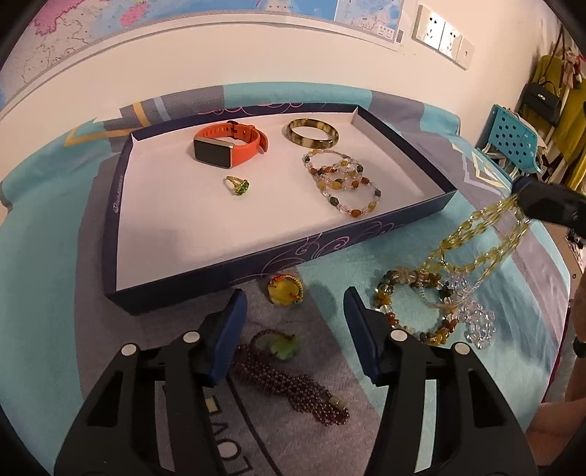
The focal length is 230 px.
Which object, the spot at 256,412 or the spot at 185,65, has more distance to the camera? the spot at 185,65
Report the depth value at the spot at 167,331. ~0.105 meters
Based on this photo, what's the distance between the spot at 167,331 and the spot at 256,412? ~0.066 meters
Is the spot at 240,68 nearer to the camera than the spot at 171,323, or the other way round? the spot at 171,323
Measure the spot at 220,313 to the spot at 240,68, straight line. ~0.302 meters
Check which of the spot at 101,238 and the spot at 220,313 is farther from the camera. the spot at 101,238
